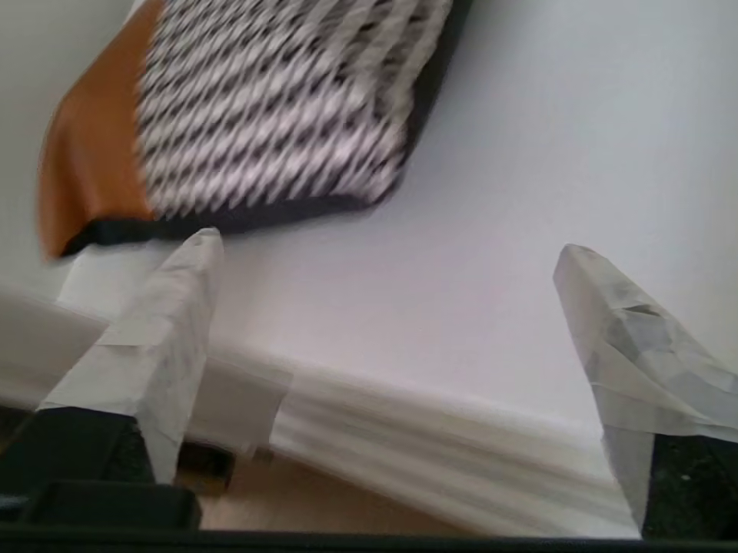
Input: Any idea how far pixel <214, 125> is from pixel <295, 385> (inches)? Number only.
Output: 27.6
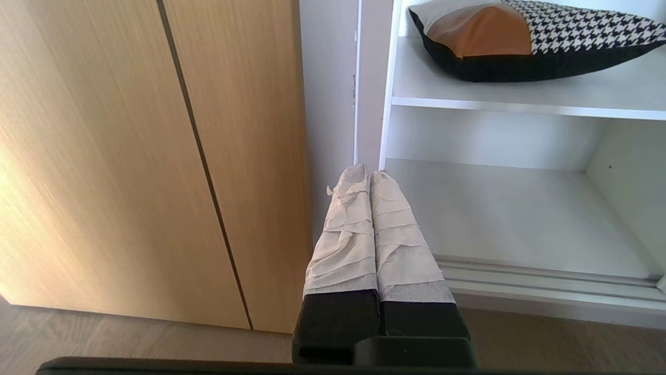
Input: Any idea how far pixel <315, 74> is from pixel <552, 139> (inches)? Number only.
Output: 41.6
